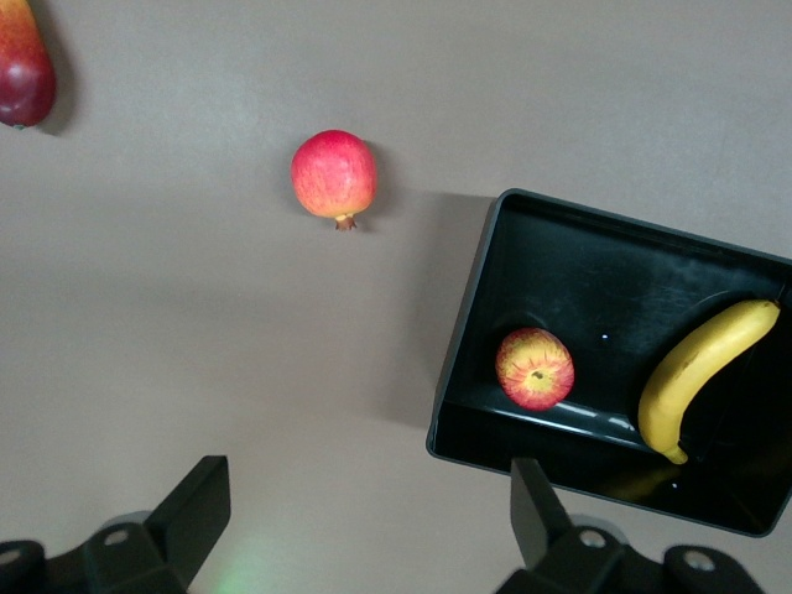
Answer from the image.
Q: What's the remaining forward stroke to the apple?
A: Roughly 27.1 cm.
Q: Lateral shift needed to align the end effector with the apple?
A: Right 13.2 cm.
